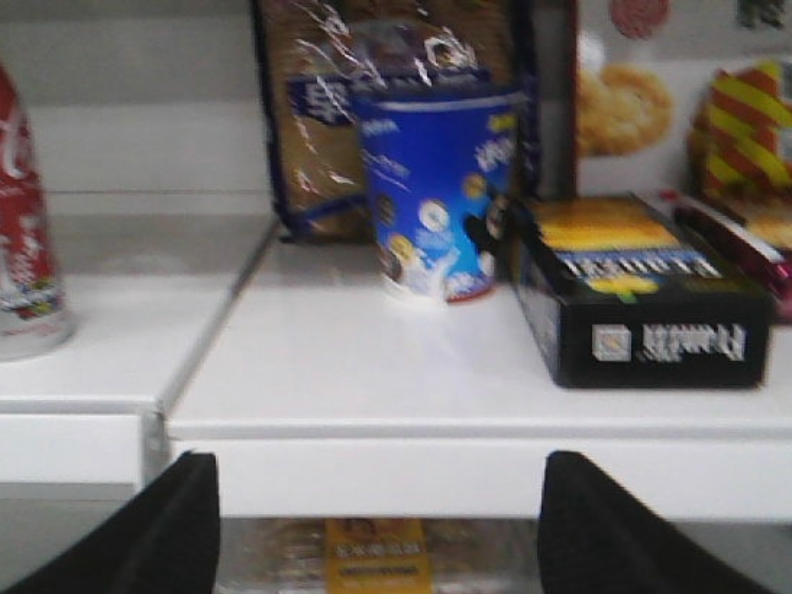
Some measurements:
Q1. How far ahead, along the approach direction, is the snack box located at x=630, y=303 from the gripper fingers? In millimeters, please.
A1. Approximately 167 millimeters

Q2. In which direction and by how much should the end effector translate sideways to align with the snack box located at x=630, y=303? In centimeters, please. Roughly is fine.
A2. 10 centimeters right

